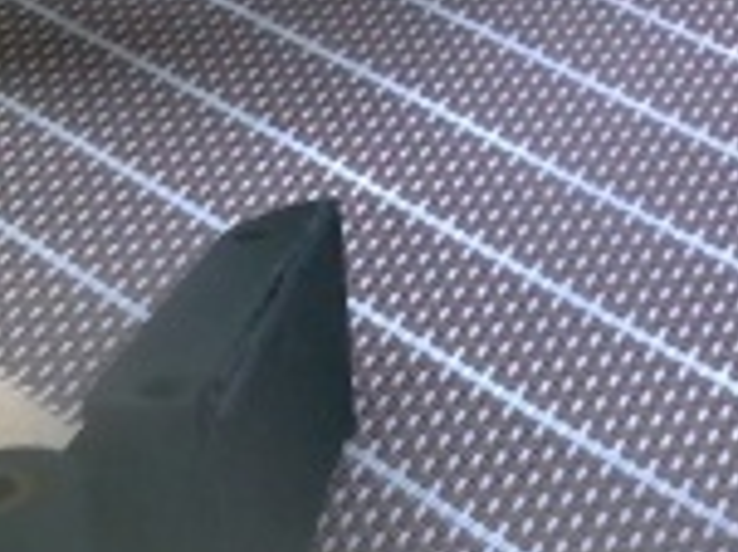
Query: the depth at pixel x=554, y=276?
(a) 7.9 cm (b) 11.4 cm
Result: b
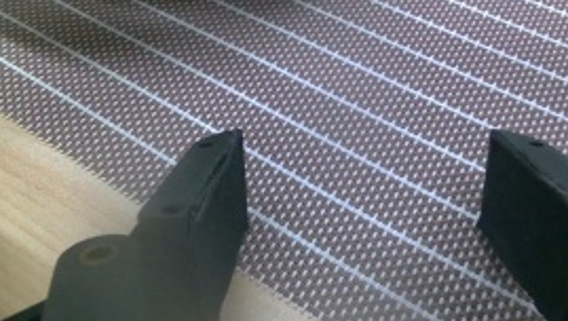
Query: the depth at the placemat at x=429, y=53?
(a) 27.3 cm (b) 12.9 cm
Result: b
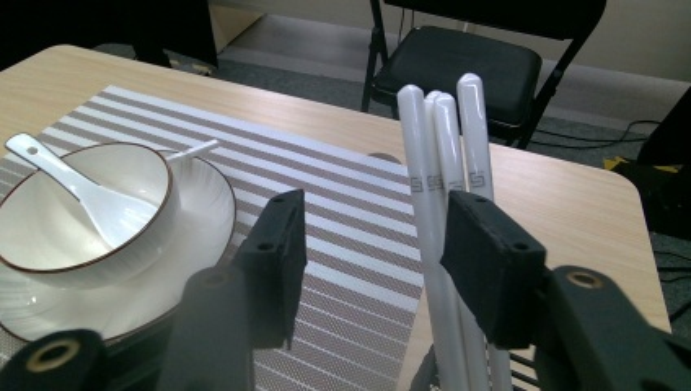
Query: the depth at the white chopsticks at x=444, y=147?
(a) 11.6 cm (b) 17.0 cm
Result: a
